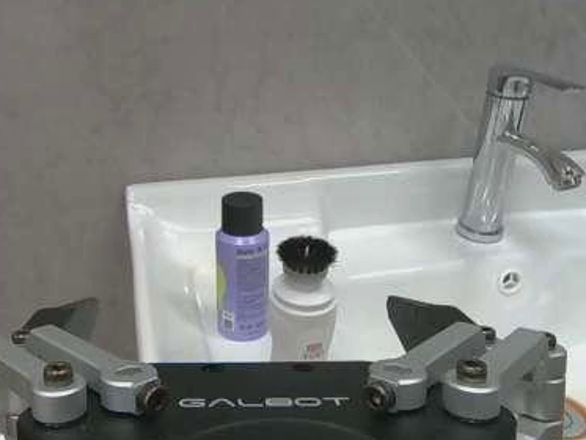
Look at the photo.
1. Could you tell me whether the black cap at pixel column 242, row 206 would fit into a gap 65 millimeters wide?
Yes
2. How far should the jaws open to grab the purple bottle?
~41 millimeters
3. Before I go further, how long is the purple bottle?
~127 millimeters
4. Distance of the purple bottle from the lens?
~494 millimeters
